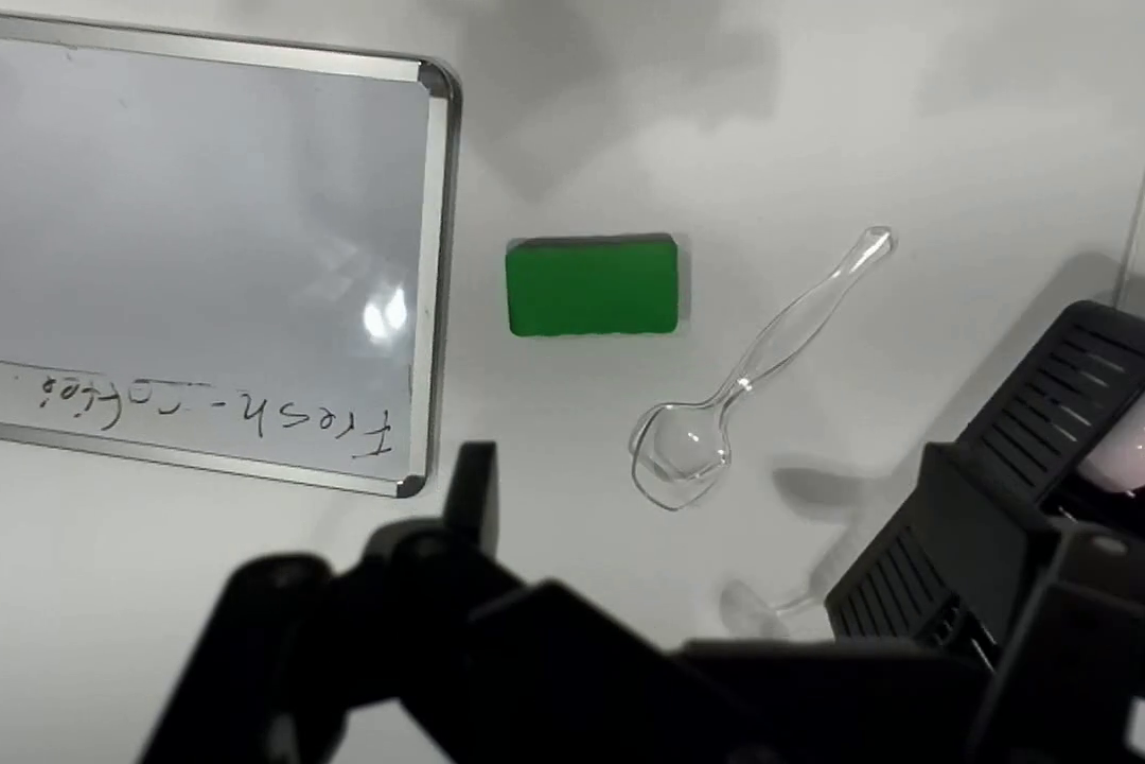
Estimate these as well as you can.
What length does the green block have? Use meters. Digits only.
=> 0.103
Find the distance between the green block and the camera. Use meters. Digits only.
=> 0.468
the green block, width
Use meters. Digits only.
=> 0.057
